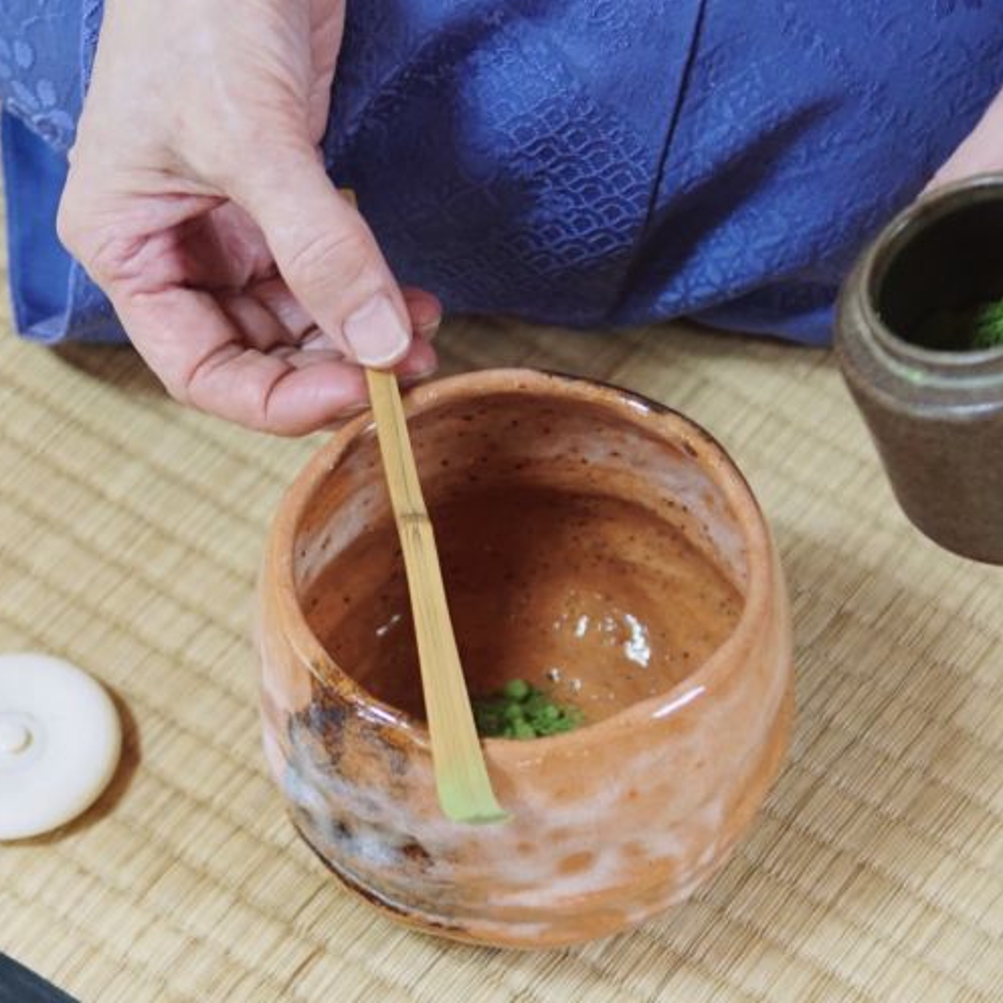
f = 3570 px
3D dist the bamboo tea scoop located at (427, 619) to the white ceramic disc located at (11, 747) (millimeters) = 150
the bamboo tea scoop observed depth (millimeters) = 796
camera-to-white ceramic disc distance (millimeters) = 890
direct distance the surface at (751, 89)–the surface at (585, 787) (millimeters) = 212
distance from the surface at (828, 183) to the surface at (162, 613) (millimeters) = 206
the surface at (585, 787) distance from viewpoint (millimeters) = 773
